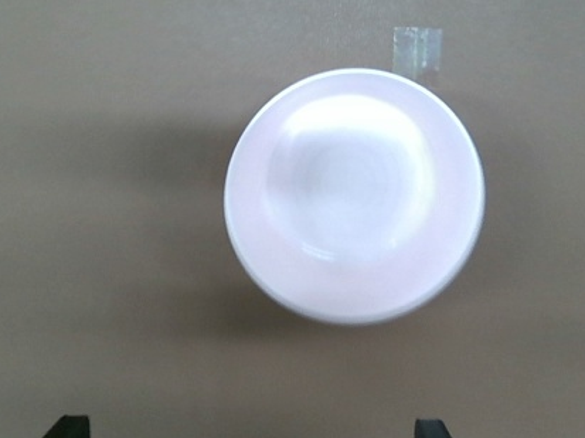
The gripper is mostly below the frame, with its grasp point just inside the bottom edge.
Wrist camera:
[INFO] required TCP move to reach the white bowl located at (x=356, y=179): right: 46mm / up: 73mm / forward: 134mm
